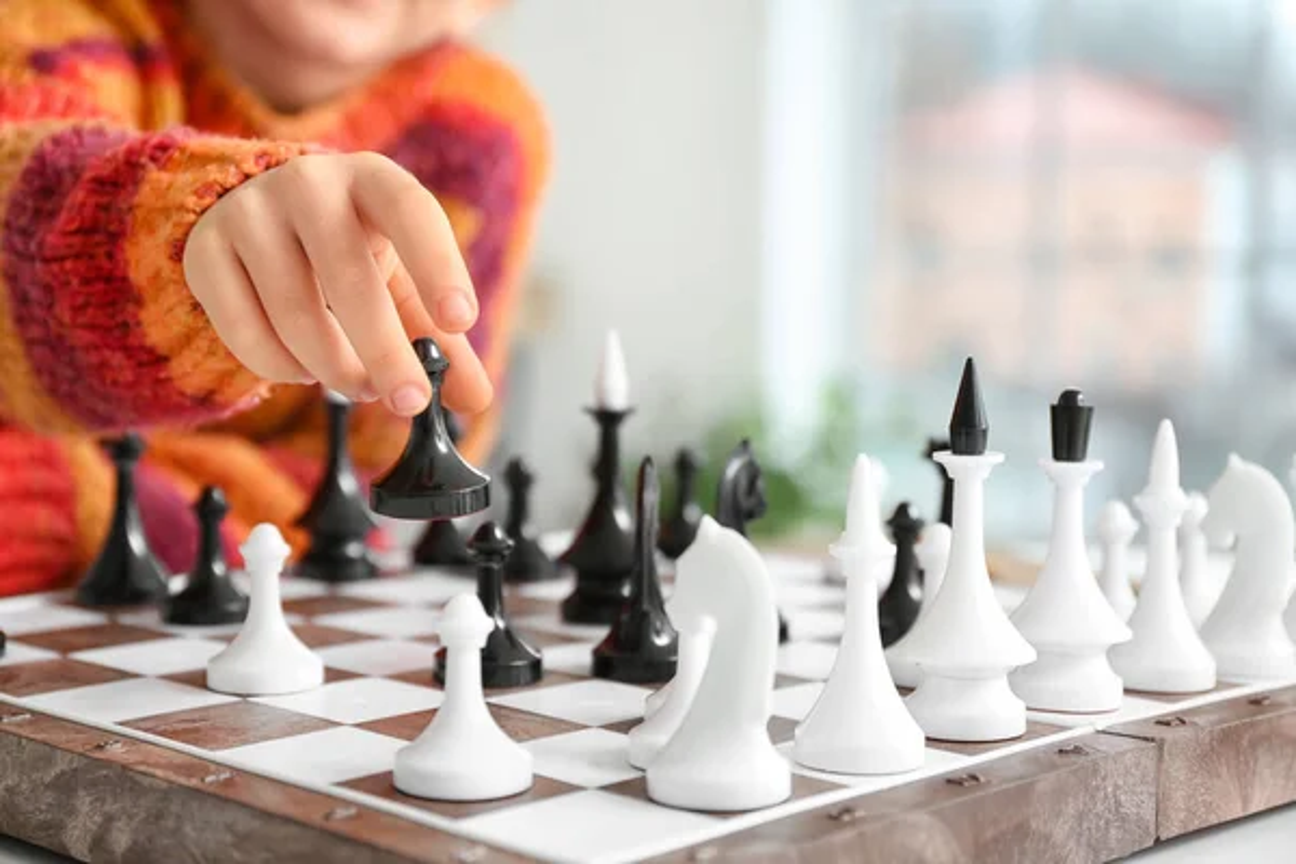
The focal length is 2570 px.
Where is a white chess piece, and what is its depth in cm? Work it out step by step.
Position in the image: (860, 668)
Edge pixels: (860, 456), (860, 772)
Span in the image = 772 - 456 = 316 px
Physical span ≈ 7.6 cm
Distance = focal length × physical span / span in the image = 2570 × 7.6 / 316 = 61.8 cm
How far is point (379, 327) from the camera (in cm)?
64.8
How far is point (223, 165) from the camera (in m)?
0.696
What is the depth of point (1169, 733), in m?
0.651
